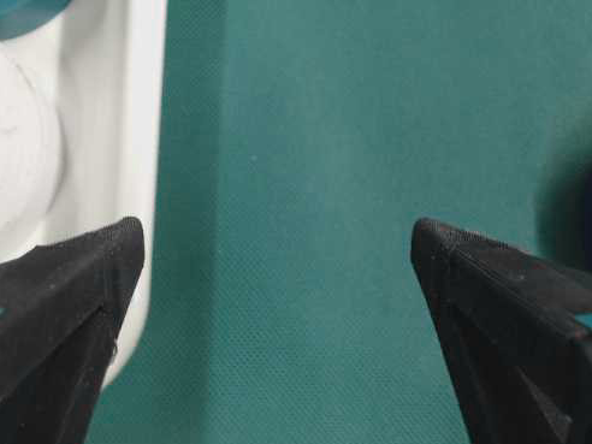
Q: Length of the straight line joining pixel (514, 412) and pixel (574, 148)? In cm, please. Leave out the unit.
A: 13.9
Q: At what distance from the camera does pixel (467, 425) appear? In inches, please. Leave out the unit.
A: 5.4
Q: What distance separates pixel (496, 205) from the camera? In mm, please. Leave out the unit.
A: 242
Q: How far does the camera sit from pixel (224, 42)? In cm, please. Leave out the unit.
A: 24.9
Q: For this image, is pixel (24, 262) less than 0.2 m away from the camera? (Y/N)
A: Y.
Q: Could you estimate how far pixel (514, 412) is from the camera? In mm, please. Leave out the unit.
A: 129
